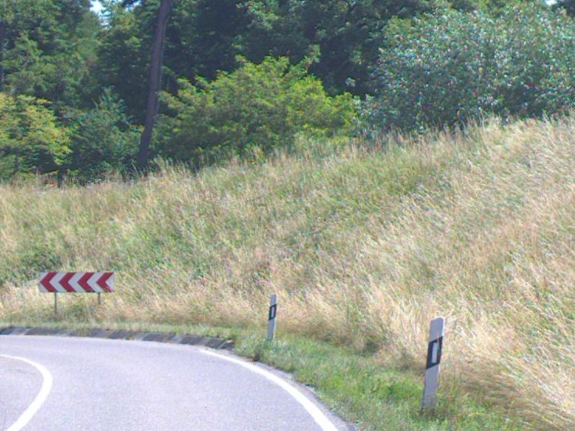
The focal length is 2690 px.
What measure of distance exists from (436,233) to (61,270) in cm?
1630

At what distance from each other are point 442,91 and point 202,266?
11.5m

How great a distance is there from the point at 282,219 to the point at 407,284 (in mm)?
23376

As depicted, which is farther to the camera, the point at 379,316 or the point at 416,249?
the point at 416,249

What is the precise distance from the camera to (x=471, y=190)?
2333 inches

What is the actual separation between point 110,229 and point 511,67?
41.5ft

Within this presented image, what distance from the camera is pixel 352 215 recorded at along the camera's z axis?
63140mm

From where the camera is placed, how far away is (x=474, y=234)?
165 feet

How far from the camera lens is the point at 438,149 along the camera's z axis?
66.3m

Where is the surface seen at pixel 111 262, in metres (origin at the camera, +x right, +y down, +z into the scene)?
(-4.87, 1.30, 74.48)

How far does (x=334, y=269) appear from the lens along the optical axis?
58.5 meters

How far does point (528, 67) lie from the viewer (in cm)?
7475

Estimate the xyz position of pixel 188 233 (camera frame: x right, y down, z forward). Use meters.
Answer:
(-2.67, 0.47, 72.54)

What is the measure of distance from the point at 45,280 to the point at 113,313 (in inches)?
572

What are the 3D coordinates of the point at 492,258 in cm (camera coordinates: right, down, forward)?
(347, 73, 4560)

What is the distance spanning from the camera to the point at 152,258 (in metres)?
71.7

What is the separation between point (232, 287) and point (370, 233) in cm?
470

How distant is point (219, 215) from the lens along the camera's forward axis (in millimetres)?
71112

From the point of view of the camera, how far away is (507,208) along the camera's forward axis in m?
50.8
